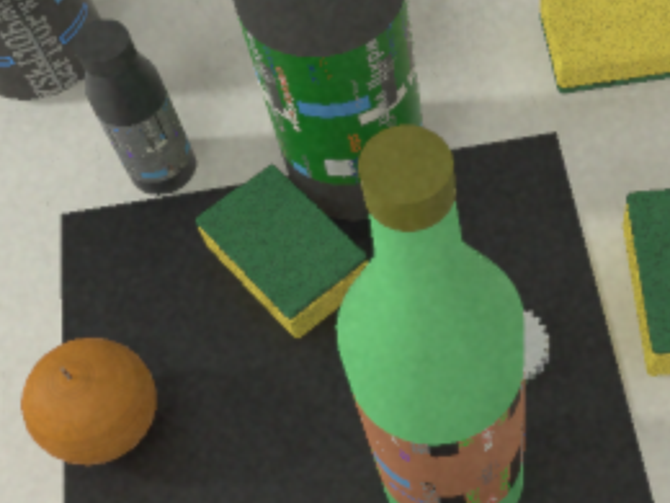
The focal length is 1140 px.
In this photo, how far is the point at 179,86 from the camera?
30.87 inches

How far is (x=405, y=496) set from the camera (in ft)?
1.81

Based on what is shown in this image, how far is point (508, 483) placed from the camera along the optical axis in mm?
559

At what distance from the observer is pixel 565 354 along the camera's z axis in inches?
25.42

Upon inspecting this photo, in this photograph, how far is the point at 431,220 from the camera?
0.37 metres

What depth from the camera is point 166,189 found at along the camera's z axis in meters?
0.74

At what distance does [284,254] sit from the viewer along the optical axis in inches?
26.36

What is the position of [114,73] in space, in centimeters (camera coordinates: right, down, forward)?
(-11.7, -9.6, 65.0)

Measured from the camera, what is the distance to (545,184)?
705mm

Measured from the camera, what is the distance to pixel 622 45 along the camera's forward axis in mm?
720

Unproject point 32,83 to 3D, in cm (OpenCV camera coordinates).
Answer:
(-18.9, -10.7, 77.3)
